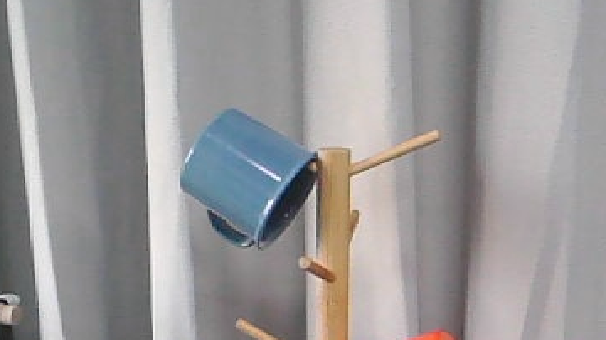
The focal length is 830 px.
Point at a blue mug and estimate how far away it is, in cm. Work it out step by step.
Pixel: (248, 174)
Endpoints: (192, 150), (296, 212)
Apparent size = √((296 - 192)² + (212 - 150)²) = 121 px
Actual size ≈ 8.1 cm
Depth = focal length × actual size / apparent size = 830 × 8.1 / 121 = 55.6 cm
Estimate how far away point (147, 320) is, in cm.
75.0
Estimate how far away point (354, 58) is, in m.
0.641
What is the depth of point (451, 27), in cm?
64.0
